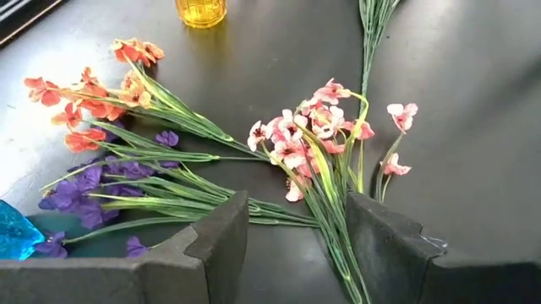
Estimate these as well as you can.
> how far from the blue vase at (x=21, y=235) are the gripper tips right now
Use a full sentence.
Right now, the blue vase at (x=21, y=235) is 26.9cm from the gripper tips.
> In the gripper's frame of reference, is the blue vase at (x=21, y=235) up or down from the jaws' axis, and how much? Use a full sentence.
In the end effector's frame, the vertical correction needed to align with the blue vase at (x=21, y=235) is 9.2cm down.
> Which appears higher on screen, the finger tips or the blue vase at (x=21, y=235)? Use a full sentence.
The finger tips are higher in the photo.
